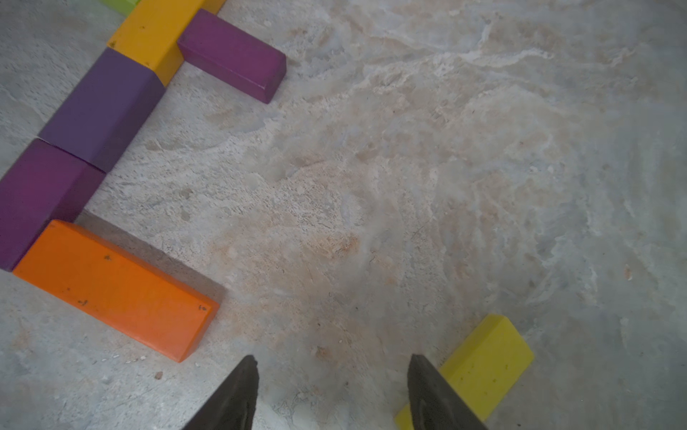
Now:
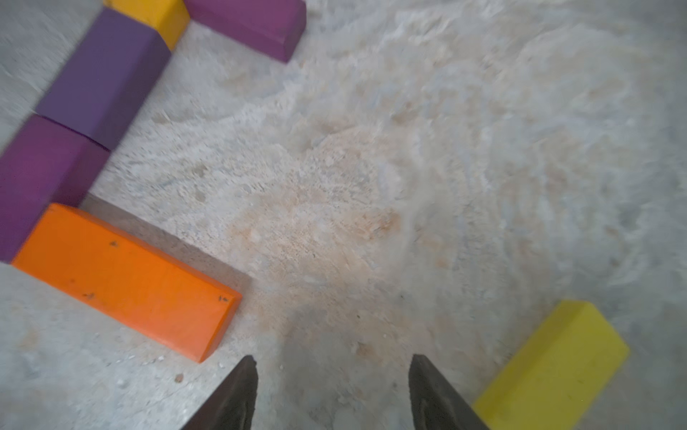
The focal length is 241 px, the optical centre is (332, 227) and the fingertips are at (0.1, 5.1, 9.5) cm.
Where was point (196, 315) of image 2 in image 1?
[178, 321]
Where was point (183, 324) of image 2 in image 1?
[166, 329]
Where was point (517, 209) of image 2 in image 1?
[456, 237]
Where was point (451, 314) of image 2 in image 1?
[397, 324]
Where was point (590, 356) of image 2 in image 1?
[503, 360]
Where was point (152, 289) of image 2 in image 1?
[139, 297]
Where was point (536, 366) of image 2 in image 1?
[461, 368]
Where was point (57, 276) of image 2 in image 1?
[53, 284]
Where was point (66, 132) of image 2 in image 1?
[68, 157]
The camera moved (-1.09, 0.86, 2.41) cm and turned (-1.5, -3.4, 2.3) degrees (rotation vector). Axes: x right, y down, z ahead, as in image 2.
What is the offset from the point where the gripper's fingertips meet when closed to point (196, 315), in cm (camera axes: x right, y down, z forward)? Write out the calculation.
In image 1: (178, 321)
Lens distortion: small
Without the rotation = (178, 321) rotated by (1.5, 3.4, -2.3) degrees = (202, 316)
Parallax in x = 202 - 196 = 6 px, too small to triangulate
Depth ~ 10.6 cm
Right of the camera ~ -6.0 cm
Down from the camera ~ 3.6 cm
Offset = (right, down, depth) - fingertips = (-6.0, 3.6, 10.6) - (0.1, 5.1, 9.5) = (-6.1, -1.5, 1.1) cm
Between the fingers? no
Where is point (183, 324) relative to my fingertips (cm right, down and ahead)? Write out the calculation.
In image 1: (166, 329)
Lens distortion: small
Without the rotation = (166, 329) rotated by (1.5, 3.4, -2.3) degrees = (192, 324)
Parallax in x = 192 - 183 = 9 px, too small to triangulate
Depth ~ 10.5 cm
Right of the camera ~ -6.5 cm
Down from the camera ~ 3.9 cm
Offset = (right, down, depth) - fingertips = (-6.5, 3.9, 10.5) - (0.1, 5.1, 9.5) = (-6.6, -1.2, 1.0) cm
Between the fingers? no
